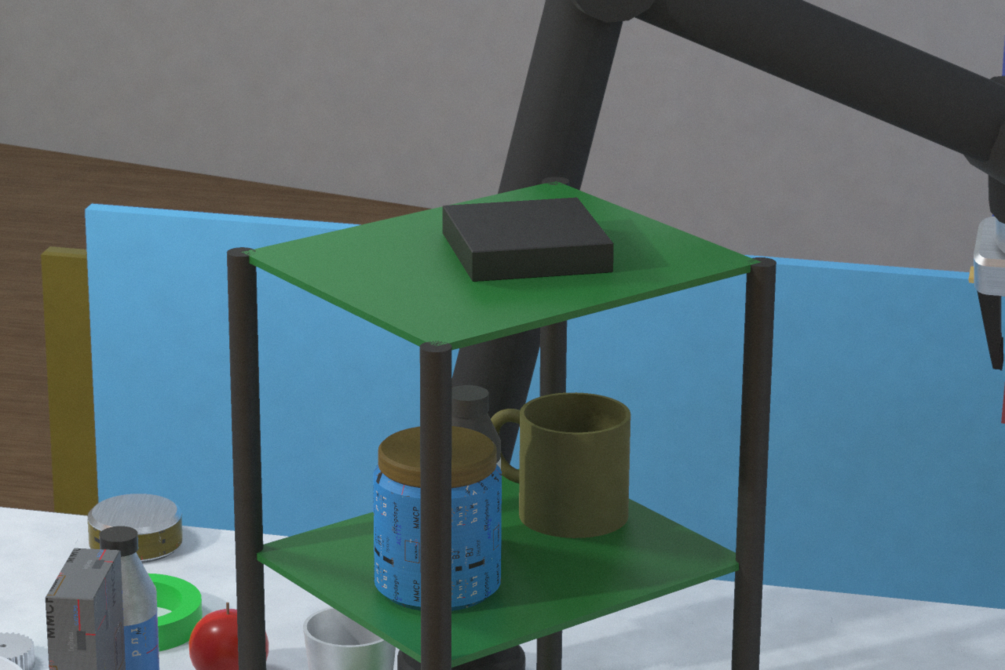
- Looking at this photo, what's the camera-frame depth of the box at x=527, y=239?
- Approx. 6.4 ft
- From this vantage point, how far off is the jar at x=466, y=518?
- Approx. 6.4 ft
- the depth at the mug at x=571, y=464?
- Approx. 6.8 ft
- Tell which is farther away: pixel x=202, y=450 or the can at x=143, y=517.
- Pixel x=202, y=450
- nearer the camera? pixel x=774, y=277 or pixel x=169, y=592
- Pixel x=774, y=277
